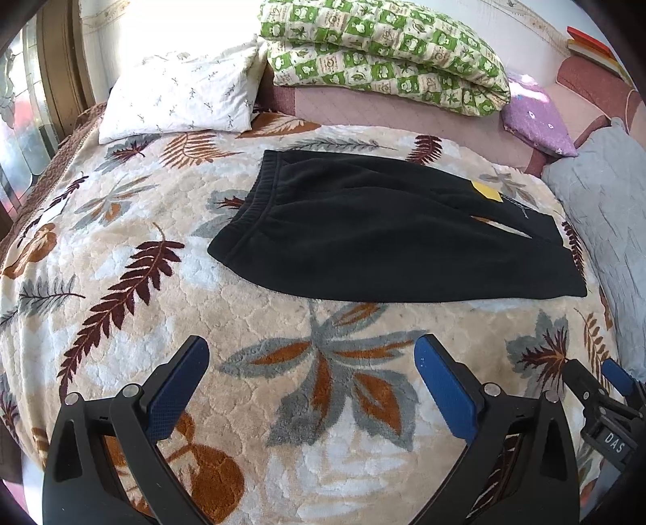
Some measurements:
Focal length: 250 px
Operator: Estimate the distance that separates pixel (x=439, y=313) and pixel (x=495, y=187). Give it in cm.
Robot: 35.7 centimetres.
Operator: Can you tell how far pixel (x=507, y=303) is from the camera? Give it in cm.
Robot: 22.1 centimetres.
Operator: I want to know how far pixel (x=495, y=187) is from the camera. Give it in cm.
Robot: 37.9 centimetres.
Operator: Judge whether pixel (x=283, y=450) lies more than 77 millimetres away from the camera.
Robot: Yes.
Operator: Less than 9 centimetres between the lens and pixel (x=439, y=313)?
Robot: No.
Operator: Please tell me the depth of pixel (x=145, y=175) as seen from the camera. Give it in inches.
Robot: 13.2 inches.
